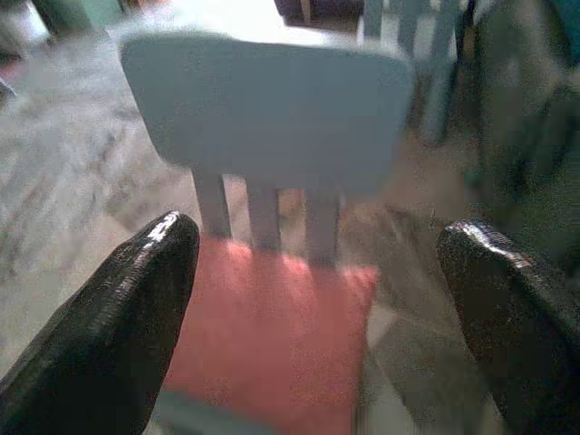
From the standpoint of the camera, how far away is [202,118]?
1.602 ft

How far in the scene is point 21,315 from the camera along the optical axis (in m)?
0.968

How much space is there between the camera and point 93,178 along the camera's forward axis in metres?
1.307

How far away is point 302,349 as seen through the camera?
0.452 metres

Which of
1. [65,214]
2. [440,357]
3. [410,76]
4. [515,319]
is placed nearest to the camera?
[515,319]

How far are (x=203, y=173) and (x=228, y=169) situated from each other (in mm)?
52

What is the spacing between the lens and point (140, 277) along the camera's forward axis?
0.068 metres

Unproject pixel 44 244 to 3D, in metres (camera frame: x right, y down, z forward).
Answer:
(-0.756, 0.103, 1.128)

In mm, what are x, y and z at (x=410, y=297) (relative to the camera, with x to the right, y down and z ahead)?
(294, 211, 892)

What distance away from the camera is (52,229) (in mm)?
1166

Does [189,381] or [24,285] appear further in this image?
[24,285]

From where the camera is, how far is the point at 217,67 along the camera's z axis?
1.438 feet

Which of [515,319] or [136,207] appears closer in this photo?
[515,319]

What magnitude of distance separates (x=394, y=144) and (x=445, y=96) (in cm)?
83.4

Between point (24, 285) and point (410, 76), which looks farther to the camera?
point (24, 285)

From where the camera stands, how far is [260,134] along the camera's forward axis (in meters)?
0.471

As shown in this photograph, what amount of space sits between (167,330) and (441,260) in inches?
2.89

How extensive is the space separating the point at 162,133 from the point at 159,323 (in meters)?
0.500

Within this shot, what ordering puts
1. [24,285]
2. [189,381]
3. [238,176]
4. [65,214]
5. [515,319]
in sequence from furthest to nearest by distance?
[65,214] → [24,285] → [238,176] → [189,381] → [515,319]

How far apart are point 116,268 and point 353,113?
378mm

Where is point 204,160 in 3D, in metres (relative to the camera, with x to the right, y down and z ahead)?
(-0.124, -0.073, 0.534)

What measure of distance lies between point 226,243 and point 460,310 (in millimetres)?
514

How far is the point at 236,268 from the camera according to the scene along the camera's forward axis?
0.538 m
